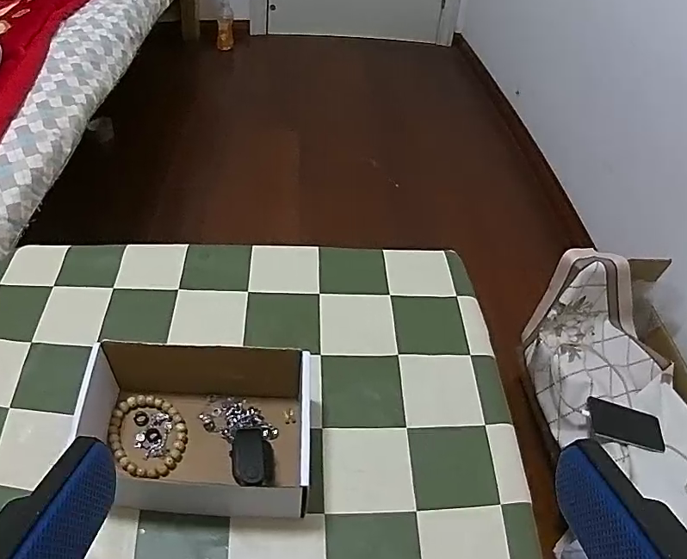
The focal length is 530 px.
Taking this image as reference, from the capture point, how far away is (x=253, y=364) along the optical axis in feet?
1.439

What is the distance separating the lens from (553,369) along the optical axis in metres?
0.828

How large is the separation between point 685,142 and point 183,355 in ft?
3.288

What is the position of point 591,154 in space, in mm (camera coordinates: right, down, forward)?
(652, -330, 1267)

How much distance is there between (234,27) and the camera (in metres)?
2.185

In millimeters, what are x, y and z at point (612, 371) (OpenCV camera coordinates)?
(472, 159, 839)

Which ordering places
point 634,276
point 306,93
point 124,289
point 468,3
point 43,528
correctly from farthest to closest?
point 468,3 > point 306,93 > point 634,276 > point 124,289 > point 43,528

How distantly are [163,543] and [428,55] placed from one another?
90.63 inches

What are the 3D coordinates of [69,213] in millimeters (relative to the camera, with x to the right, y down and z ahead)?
(-737, -182, 1291)

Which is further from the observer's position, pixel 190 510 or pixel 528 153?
pixel 528 153

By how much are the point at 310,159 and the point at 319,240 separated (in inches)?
14.12

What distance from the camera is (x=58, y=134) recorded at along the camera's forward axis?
79.7cm

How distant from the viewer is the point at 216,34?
2.190m

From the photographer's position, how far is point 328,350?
0.519 meters

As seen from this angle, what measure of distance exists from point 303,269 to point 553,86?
4.065 feet

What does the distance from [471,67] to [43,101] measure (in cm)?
182.8

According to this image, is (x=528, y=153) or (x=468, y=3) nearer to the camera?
(x=528, y=153)

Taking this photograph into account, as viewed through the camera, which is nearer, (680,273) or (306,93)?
(680,273)

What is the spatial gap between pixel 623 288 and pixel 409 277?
0.514 meters

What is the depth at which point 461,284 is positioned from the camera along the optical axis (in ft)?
1.964

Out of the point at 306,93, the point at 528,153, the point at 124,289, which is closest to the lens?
the point at 124,289

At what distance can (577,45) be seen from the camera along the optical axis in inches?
50.58

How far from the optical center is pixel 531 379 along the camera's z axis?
2.915 feet
